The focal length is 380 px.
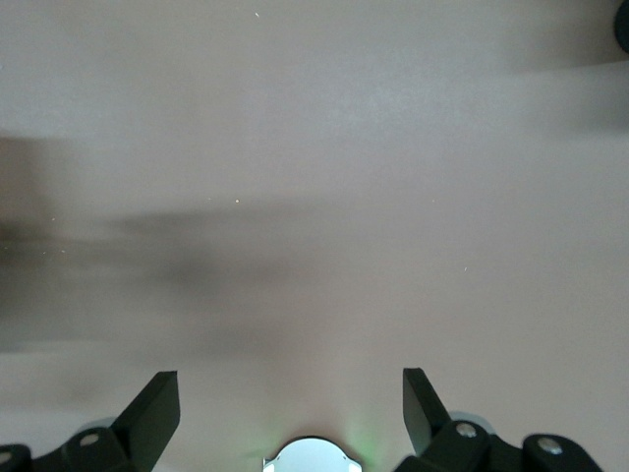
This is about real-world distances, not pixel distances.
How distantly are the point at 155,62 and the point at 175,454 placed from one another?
703 millimetres

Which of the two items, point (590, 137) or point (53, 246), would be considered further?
point (53, 246)

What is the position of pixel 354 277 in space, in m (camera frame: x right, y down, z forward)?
(0.062, 0.067, 0.635)

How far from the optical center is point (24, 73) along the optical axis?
57.4 cm

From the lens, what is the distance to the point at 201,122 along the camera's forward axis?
0.583 meters

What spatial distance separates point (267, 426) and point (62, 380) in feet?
1.282

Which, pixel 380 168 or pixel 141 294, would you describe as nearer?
pixel 380 168

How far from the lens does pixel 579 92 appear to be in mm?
556

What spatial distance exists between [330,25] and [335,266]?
0.366 meters

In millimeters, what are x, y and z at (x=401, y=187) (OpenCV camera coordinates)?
(133, -79, 598)

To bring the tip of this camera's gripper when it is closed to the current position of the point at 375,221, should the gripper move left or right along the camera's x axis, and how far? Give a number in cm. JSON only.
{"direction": "right", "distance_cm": 10.5}

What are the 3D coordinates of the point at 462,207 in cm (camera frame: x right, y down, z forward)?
(23.1, -4.7, 60.2)

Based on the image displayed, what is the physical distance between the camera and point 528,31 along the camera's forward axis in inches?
21.26

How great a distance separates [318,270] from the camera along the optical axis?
0.634m

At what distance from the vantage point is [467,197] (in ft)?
1.961

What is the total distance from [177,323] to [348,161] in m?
0.404

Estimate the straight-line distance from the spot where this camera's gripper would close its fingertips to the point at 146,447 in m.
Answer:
0.062

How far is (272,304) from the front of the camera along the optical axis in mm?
650

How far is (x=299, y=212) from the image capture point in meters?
0.612

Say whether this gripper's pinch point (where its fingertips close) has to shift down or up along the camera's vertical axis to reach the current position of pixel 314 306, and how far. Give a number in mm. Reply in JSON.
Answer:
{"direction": "down", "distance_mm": 57}

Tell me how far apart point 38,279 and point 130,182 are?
0.811 feet

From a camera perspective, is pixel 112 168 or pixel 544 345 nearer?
pixel 112 168

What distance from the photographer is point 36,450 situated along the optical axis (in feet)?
2.419

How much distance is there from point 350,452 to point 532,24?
774 millimetres

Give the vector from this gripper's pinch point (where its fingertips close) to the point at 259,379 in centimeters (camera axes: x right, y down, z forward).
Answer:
(-9.2, 19.6, 52.1)
